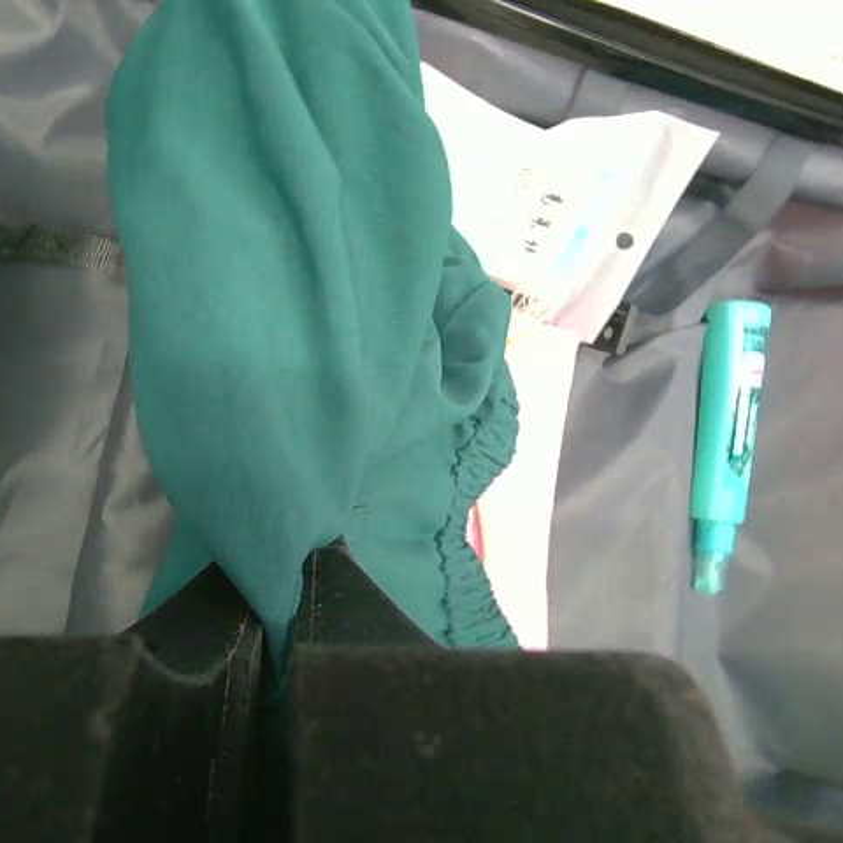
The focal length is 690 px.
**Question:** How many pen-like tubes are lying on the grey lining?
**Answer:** One

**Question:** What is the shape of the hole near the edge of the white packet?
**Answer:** Round

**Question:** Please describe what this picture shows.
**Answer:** A dark gripper holds a green fabric garment with a gathered edge above a grey fabric lining, on which white packaging and a teal pen-like tube are lying.

**Question:** What would a ruler say the teal pen-like tube located at (729, 422) is, lengthwise, in cm?
**Answer:** 17.6

